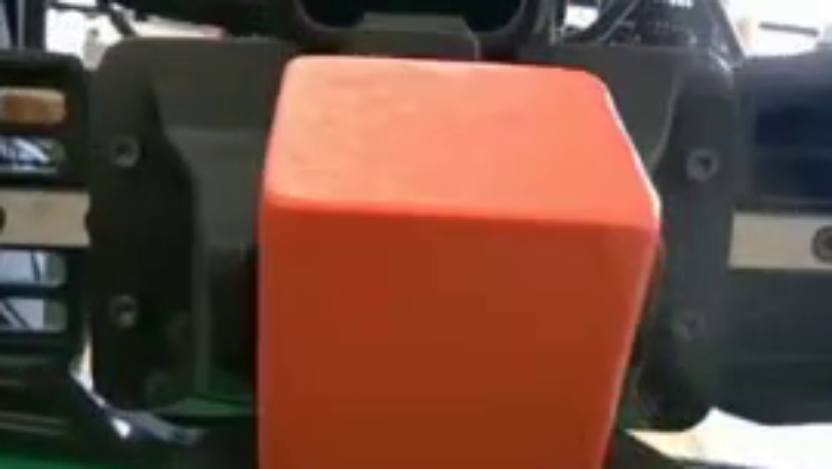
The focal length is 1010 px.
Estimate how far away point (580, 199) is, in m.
0.077
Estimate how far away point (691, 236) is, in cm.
15.4
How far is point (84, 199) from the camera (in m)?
0.170
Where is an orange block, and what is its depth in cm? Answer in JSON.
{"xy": [457, 223], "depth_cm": 7.6}
